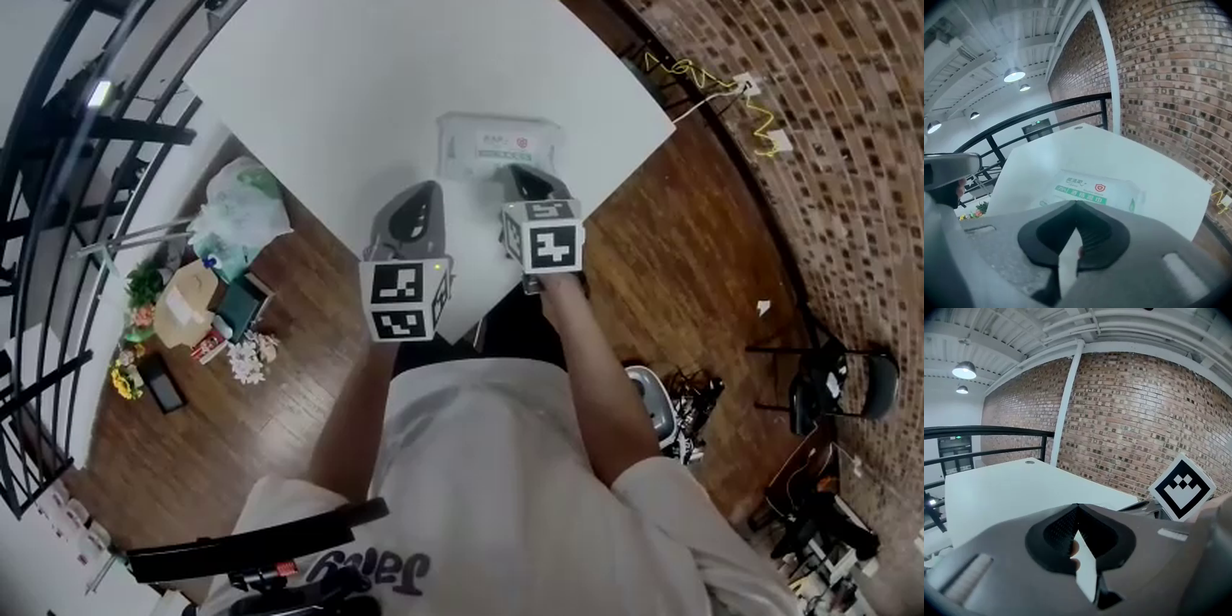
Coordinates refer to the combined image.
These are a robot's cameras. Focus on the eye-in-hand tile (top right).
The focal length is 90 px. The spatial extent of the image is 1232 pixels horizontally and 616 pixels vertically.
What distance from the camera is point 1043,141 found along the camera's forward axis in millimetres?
571

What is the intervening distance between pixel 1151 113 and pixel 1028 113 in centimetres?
121.2

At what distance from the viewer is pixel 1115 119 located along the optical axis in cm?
101.7

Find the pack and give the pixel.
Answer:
(1097,189)

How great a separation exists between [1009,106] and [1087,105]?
497.5 cm

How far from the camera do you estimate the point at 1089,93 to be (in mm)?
1516

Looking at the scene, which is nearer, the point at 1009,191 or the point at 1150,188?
the point at 1150,188

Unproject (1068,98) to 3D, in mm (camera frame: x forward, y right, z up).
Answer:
(2541, -281, 1708)

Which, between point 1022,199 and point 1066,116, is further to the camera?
point 1066,116

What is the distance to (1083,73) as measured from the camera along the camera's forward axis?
4.514ft

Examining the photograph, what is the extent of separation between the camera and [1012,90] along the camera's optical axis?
378.0cm

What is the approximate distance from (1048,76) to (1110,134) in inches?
200.59

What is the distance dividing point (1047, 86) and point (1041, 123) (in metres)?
2.33

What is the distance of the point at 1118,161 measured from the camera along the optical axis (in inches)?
10.92

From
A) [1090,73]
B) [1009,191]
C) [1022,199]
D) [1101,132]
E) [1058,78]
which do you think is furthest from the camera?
[1058,78]

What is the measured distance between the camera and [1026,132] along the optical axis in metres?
5.48

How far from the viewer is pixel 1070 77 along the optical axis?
1847 millimetres

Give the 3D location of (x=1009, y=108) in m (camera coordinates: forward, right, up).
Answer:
(4.131, -3.893, 2.604)
